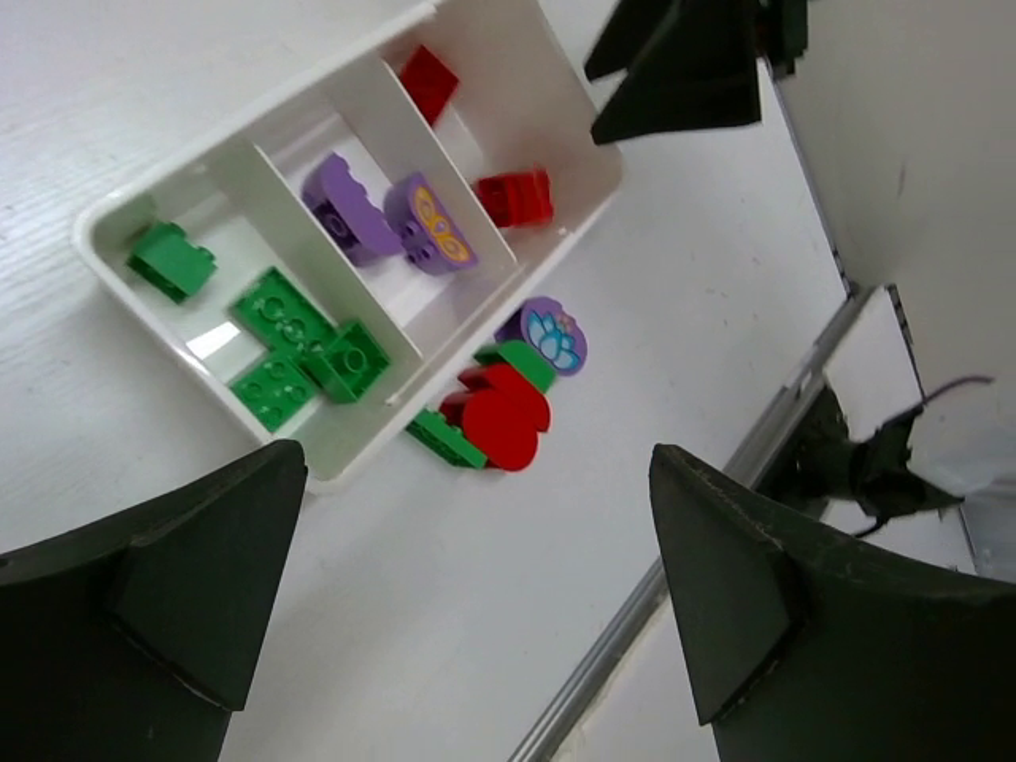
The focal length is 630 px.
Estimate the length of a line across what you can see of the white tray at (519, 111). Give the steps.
Actual span ≈ 14.2 cm
Edge pixels: (275, 92), (492, 330)
Span in pixels = √((492 - 275)² + (330 - 92)²) = 322 px
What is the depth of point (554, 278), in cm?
46.7
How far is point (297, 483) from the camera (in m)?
0.15
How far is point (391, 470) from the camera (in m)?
0.38
